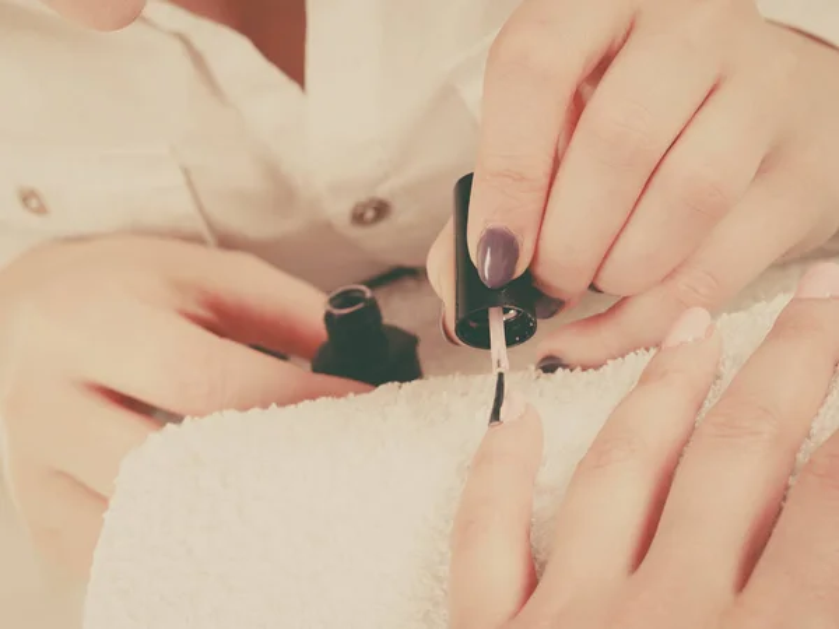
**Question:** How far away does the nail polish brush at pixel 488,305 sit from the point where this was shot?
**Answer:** 26 centimetres

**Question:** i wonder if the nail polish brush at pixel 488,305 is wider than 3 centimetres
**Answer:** No

